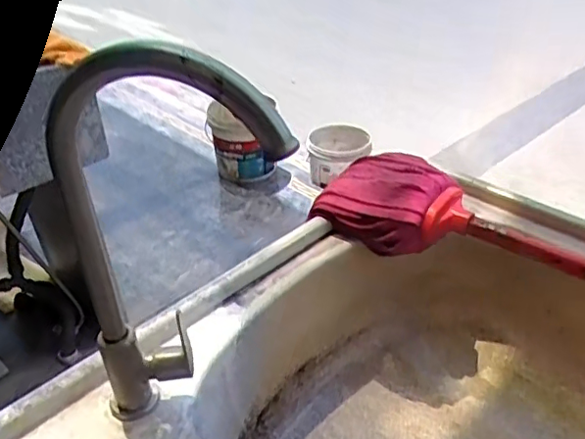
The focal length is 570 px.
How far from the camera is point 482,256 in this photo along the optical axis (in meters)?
0.68

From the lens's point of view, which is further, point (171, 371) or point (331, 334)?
point (331, 334)

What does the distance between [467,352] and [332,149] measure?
5.877 ft

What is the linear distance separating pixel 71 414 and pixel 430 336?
469mm

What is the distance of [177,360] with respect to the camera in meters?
0.46

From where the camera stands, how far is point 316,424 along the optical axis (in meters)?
0.68

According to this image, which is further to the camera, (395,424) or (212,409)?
(395,424)

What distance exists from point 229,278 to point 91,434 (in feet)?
0.65

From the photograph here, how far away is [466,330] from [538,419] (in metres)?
0.14

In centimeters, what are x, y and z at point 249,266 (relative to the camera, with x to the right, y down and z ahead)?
(-4.6, 5.0, 60.8)

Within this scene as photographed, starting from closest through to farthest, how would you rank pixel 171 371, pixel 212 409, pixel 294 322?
pixel 171 371
pixel 212 409
pixel 294 322

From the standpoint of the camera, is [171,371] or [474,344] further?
[474,344]

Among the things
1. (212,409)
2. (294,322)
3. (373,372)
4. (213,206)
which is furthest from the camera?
(213,206)

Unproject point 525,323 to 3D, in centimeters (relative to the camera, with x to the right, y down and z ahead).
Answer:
(29.9, 13.4, 73.0)

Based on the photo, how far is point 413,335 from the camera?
0.78m

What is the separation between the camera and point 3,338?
1.71m

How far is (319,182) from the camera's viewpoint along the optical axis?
2.43m

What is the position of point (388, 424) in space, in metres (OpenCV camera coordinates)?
(0.114, 0.244, 0.679)

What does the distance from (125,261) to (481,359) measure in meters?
1.39

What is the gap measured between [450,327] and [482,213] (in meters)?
0.16

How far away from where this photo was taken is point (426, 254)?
0.70 metres

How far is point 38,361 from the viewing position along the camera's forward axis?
1.46 meters

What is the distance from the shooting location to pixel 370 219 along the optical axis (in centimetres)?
65.5
